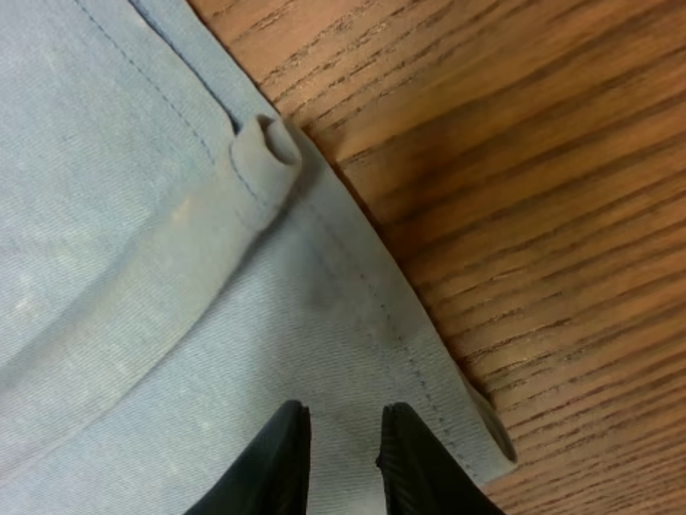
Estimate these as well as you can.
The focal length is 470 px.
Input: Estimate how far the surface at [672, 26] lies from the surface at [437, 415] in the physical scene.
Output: roughly 10.5cm
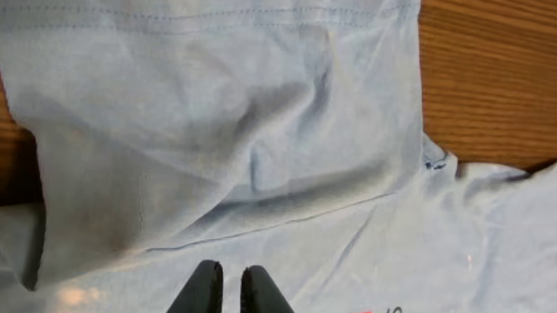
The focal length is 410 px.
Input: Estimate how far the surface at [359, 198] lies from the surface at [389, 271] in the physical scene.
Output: roughly 6.3cm
